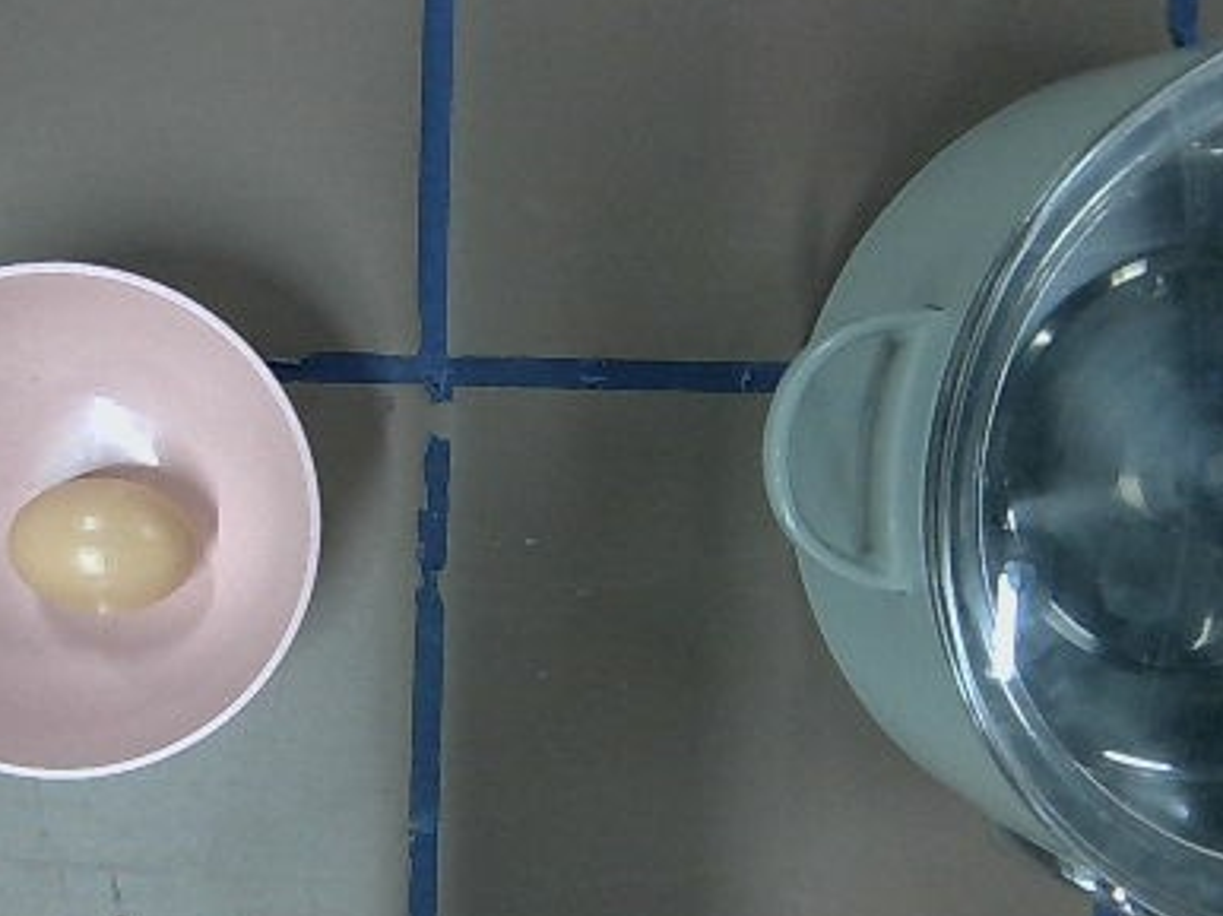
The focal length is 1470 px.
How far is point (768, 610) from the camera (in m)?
0.50
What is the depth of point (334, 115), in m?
0.48
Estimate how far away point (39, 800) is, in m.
0.50
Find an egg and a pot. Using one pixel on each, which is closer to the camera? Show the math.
Egg: pixel (102, 546), depth ~ 44.8 cm
Pot: pixel (876, 486), depth ~ 37.7 cm
Comparison: 37.7 < 44.8
Answer: pot
